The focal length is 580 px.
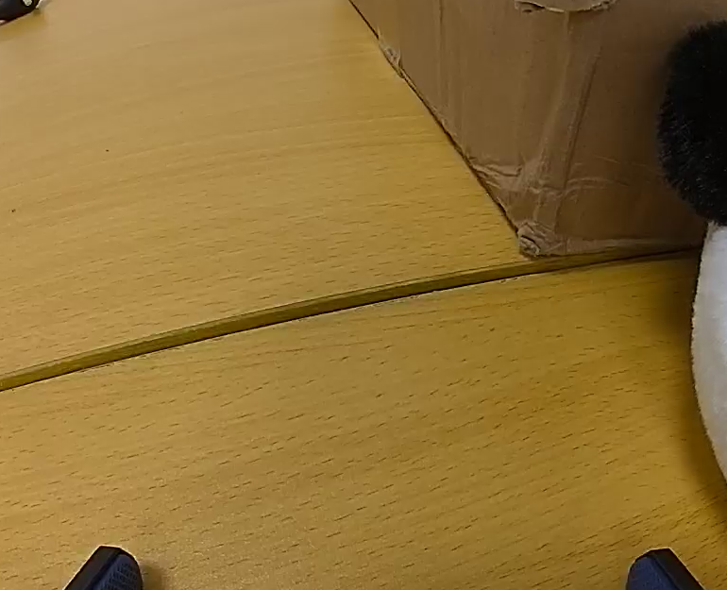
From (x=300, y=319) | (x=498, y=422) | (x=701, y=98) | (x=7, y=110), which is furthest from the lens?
(x=7, y=110)

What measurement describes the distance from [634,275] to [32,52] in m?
0.42

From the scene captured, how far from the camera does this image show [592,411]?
5.30 inches

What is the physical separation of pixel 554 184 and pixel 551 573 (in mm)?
96

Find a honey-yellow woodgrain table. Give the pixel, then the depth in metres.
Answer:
(225,206), 0.193 metres

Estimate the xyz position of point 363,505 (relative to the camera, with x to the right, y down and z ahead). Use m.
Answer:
(0.000, 0.045, 0.119)

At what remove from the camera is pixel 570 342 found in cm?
15.0

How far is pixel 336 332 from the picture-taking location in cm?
15.4

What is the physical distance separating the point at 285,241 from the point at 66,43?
0.31 m

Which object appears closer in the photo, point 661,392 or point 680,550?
point 680,550

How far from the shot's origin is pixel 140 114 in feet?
0.82

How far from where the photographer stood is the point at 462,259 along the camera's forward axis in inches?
6.69

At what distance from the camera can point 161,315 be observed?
0.524 ft

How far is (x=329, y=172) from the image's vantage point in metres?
0.20

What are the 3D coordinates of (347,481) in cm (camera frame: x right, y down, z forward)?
(-0.4, 4.1, 12.3)

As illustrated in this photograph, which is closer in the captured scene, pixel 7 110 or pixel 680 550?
pixel 680 550

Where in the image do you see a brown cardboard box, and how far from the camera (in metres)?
[489, 45], 0.149 metres

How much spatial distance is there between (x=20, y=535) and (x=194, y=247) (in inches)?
3.98

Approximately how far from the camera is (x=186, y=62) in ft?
0.96
